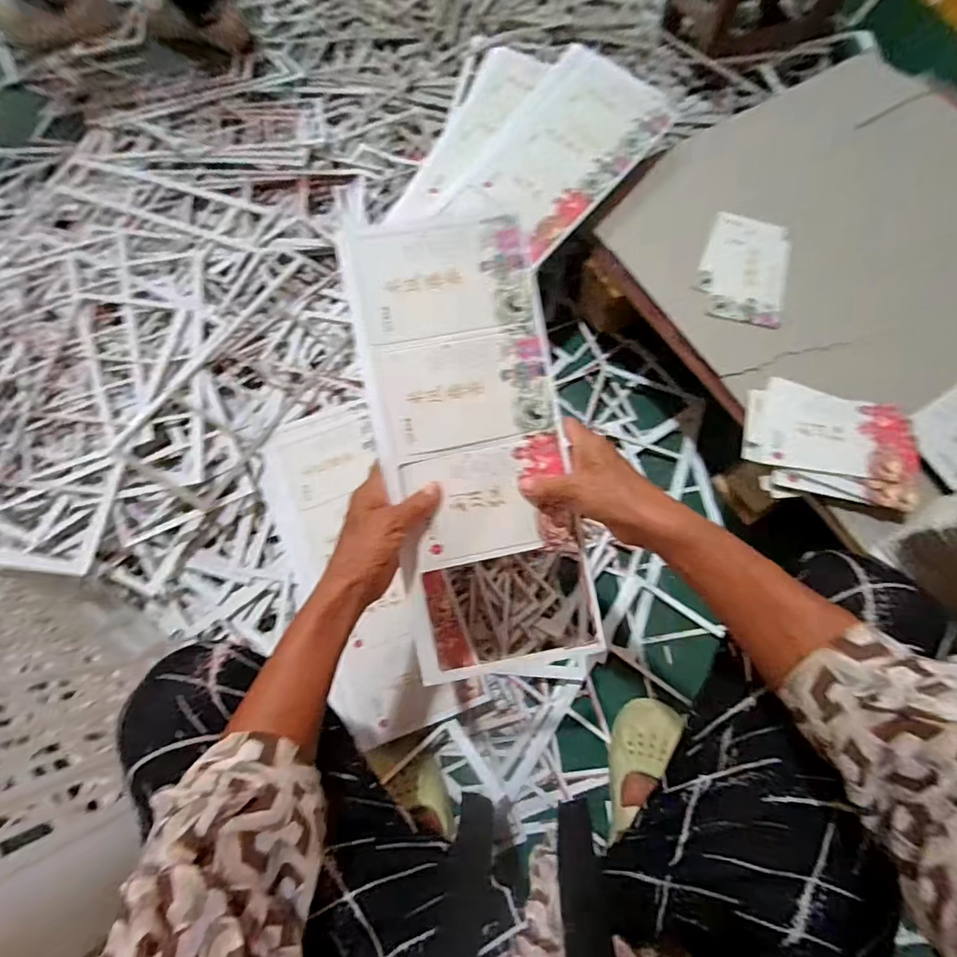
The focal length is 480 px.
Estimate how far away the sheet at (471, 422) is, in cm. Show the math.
Opposite edges: (422, 219), (513, 667)
True span ≈ 39.2 cm
Span in the image = √((513 - 422)² + (667 - 219)²) = 457 px
Depth = focal length × true span / span in the image = 480 × 39.2 / 457 = 41.2 cm
